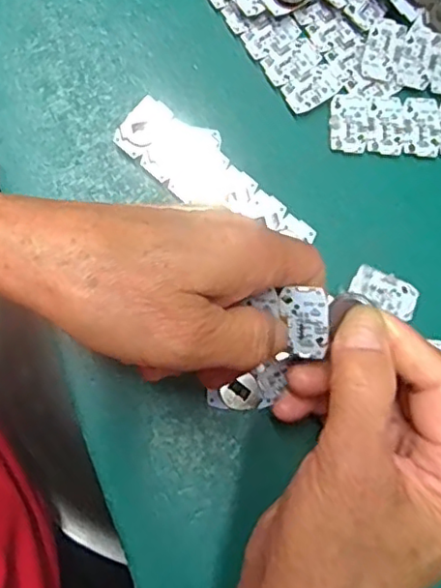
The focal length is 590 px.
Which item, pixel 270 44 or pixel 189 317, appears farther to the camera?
pixel 270 44

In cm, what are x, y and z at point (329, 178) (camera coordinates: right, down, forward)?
(5.4, -5.8, 29.3)

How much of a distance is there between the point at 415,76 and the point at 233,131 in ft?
0.31

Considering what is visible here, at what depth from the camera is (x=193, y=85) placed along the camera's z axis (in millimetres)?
292

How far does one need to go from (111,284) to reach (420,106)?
196 mm

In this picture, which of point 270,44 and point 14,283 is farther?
point 270,44

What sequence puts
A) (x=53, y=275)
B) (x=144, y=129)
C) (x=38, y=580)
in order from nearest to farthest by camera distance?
(x=53, y=275) → (x=144, y=129) → (x=38, y=580)

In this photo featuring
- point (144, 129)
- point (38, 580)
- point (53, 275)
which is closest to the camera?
point (53, 275)

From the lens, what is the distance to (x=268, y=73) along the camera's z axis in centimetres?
29.1

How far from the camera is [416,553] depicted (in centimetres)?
20.4

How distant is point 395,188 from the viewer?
296 mm

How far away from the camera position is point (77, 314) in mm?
186

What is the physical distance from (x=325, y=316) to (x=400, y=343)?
0.03m

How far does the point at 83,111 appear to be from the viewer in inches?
11.23

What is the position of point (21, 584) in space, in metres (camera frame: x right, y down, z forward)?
(-0.108, 0.151, 0.342)

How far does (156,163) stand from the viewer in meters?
0.28

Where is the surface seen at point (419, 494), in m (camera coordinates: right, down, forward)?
(0.061, 0.060, 0.209)

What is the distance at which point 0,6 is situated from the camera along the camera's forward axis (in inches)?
11.20

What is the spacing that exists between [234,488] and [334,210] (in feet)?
0.44

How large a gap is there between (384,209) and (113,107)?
0.474 feet

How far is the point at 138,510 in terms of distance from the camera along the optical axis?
27.6 cm

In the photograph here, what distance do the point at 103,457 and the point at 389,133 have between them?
8.04 inches

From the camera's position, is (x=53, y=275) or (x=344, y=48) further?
(x=344, y=48)
